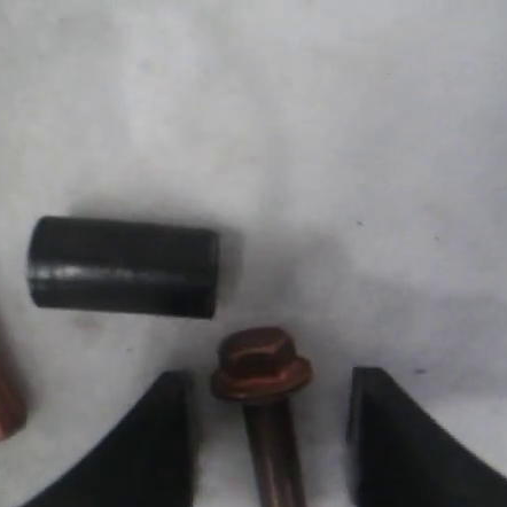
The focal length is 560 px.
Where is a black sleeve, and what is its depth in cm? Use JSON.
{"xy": [121, 268], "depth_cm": 9.9}
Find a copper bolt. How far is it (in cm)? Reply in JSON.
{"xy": [280, 477], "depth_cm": 11.2}
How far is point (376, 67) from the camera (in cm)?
11.7
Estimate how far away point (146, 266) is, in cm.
9.9
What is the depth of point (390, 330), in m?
0.123
